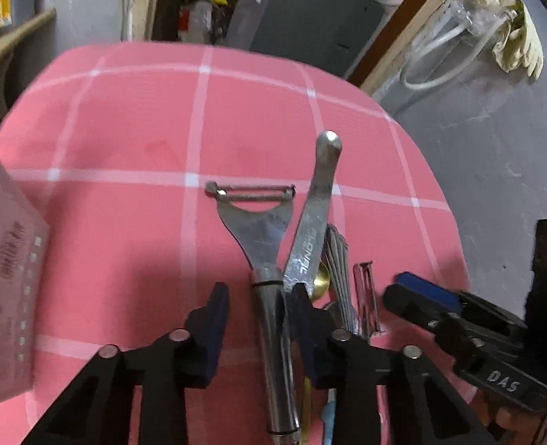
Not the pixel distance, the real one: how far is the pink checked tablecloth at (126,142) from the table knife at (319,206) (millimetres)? 138 millimetres.
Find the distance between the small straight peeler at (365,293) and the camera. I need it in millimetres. 151 millimetres.
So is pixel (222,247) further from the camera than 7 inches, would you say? No.
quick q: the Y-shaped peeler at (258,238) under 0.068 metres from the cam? No.
